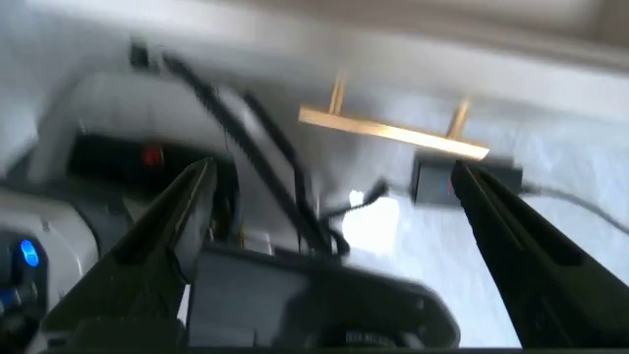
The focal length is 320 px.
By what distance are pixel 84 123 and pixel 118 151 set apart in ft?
0.273

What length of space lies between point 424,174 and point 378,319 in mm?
487

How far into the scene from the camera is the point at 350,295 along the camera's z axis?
0.259m

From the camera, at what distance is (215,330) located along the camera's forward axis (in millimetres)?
272

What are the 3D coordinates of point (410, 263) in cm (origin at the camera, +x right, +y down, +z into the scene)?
(23.7, 20.7, 77.2)

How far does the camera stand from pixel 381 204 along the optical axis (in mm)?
739

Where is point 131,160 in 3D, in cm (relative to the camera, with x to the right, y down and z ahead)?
(-29.6, -2.6, 52.4)

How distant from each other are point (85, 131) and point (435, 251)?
2.456 ft

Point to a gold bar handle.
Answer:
(394, 133)

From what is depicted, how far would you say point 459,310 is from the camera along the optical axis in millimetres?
788

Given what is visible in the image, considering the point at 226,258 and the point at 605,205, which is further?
the point at 605,205

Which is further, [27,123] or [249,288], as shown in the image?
[27,123]

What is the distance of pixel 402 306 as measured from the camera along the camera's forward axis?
25.7cm

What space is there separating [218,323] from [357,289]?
4.71 inches

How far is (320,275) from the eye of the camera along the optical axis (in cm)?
25.9

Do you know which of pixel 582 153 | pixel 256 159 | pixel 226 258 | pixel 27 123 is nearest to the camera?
pixel 226 258

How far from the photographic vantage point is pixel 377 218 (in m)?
0.751

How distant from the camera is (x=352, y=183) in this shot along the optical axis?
73.7cm
